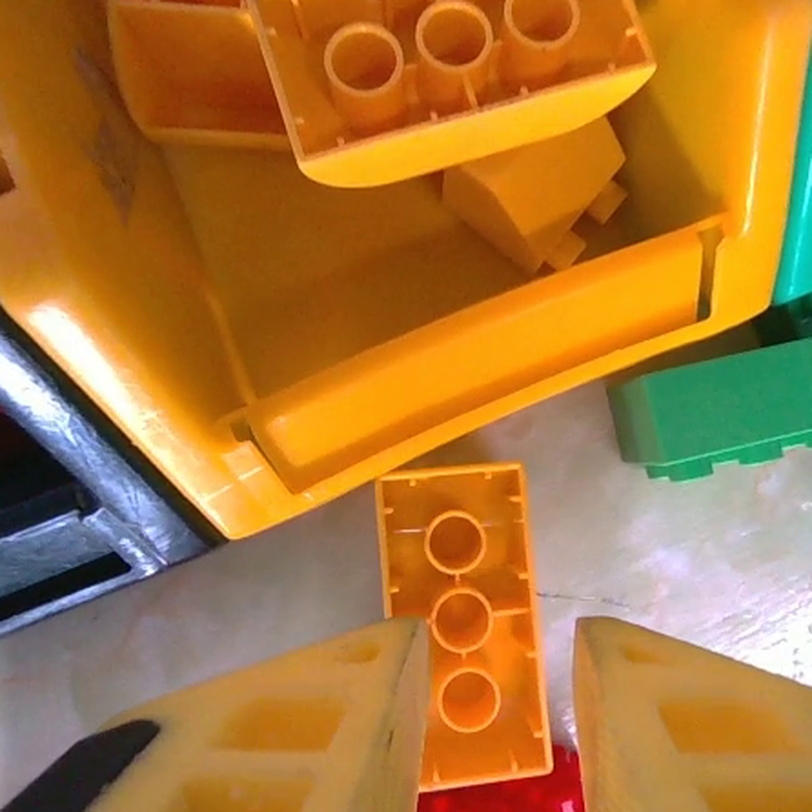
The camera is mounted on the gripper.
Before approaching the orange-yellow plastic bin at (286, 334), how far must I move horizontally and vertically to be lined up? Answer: 51 mm to the left / 1 mm up
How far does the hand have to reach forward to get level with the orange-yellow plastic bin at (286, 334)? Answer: 82 mm
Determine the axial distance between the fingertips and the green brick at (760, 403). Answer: 60 mm
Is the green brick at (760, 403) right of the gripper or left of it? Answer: right
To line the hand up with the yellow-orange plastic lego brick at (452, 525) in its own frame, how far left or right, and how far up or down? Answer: 10 mm to the left / 28 mm down
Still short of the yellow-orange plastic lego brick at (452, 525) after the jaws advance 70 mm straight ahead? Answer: no
